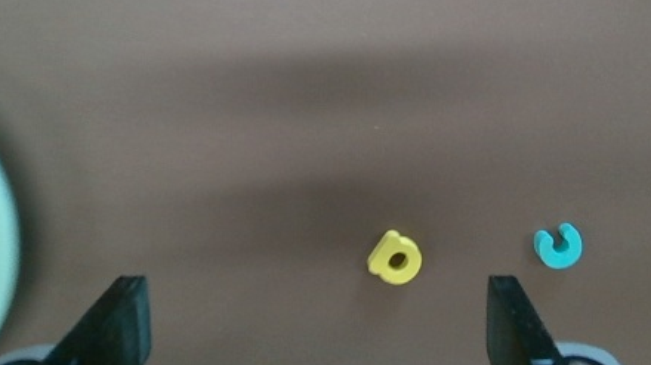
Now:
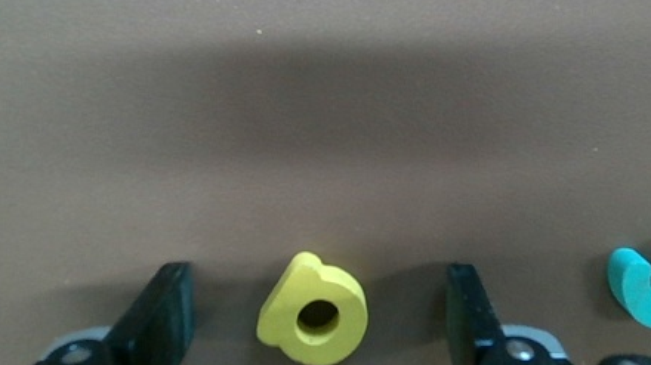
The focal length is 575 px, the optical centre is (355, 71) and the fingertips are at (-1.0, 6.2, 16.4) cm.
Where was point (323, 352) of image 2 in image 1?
[400, 277]
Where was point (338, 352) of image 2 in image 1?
[407, 277]
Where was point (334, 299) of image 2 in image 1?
[406, 252]
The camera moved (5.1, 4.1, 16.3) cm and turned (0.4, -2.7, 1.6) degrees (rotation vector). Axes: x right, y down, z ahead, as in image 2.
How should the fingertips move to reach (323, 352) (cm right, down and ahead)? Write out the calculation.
Match in image 1: (400, 277)
Lens distortion: small
Without the rotation = (400, 277) rotated by (-0.4, 2.7, -1.6) degrees = (433, 281)
Shift in x = 433 − 323 = 110 px
Pixels from centre = 433 − 355 = 78 px
Depth = (focal length × move right − pixels from centre × move ahead) ÷ shift = (575 × 5.1 − 78 × 16.3) ÷ 110 = (2932.5 − 1271.4) ÷ 110 = 1661.1 ÷ 110 = 15.1 cm
Right of the camera = (x − centre x) × depth ÷ focal length = (323 − 355) × 15.1 ÷ 575 = -0.8 cm
Down from the camera = (y − centre y) × depth ÷ focal length = (352 − 71) × 15.1 ÷ 575 = 7.4 cm
Offset = (right, down, depth) − fingertips = (-0.8, 7.4, 15.1) − (-1.0, 6.2, 16.4) = (0.2, 1.2, -1.3) cm
Would the fingertips close on that exact spot? maybe
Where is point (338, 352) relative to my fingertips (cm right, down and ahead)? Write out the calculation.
Match in image 1: (407, 277)
Lens distortion: small
Without the rotation = (407, 277) rotated by (-0.4, 2.7, -1.6) degrees = (440, 281)
Shift in x = 440 − 338 = 102 px
Pixels from centre = 440 − 355 = 85 px
Depth = (focal length × move right − pixels from centre × move ahead) ÷ shift = (575 × 5.1 − 85 × 16.3) ÷ 102 = (2932.5 − 1385.5) ÷ 102 = 1547 ÷ 102 = 15.2 cm
Right of the camera = (x − centre x) × depth ÷ focal length = (338 − 355) × 15.2 ÷ 575 = -0.4 cm
Down from the camera = (y − centre y) × depth ÷ focal length = (352 − 71) × 15.2 ÷ 575 = 7.4 cm
Offset = (right, down, depth) − fingertips = (-0.4, 7.4, 15.2) − (-1.0, 6.2, 16.4) = (0.6, 1.2, -1.2) cm
Would the fingertips close on that exact spot? maybe
